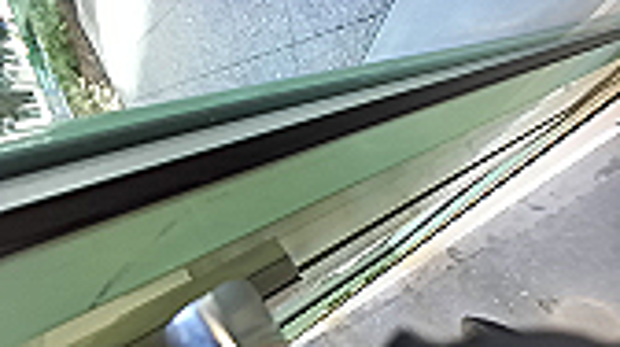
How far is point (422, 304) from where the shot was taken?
1.449 metres

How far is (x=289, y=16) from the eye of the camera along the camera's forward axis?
1358mm

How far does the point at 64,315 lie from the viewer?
0.127 meters

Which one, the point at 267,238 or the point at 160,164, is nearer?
the point at 160,164

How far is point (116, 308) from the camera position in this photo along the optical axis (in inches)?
5.63

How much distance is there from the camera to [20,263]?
104 millimetres

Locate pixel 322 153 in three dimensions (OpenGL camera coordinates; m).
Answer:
(0.007, 0.010, -0.165)

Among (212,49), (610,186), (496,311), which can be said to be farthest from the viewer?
(212,49)

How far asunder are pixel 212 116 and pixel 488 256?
1201 millimetres

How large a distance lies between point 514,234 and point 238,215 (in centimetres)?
110.6

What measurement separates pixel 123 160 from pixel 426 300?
59.75 inches

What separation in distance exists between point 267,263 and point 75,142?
0.112 metres

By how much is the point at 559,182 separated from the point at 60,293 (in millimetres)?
1077

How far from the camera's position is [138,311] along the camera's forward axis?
15.1 cm

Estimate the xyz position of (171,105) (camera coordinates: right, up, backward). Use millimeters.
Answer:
(-66, 33, -159)

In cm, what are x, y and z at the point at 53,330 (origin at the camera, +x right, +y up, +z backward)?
(-9.8, -6.0, -12.7)

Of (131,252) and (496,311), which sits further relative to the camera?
(496,311)

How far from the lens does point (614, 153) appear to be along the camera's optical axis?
2.548ft

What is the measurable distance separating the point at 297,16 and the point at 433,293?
1.260 m

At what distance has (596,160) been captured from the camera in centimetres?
81.0

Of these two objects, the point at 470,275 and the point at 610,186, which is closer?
the point at 610,186

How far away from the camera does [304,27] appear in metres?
1.334

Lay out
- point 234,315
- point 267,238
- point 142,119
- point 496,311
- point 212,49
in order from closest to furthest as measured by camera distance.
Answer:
1. point 234,315
2. point 142,119
3. point 267,238
4. point 496,311
5. point 212,49
